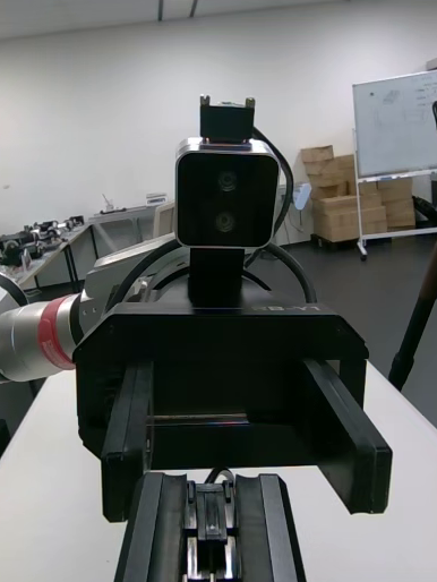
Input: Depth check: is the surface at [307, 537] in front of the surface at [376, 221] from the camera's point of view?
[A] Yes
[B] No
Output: [A]
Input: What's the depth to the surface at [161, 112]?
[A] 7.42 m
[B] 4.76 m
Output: [B]
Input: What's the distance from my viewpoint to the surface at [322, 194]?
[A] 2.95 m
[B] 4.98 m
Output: [B]
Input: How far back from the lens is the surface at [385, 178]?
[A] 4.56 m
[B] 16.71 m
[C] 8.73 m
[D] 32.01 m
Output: [A]
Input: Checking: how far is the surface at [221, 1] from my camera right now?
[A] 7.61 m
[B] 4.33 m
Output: [B]
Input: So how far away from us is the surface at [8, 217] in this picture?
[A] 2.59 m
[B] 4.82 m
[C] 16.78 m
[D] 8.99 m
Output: [B]
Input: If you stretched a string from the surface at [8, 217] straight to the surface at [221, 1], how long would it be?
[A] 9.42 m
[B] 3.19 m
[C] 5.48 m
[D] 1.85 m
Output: [B]
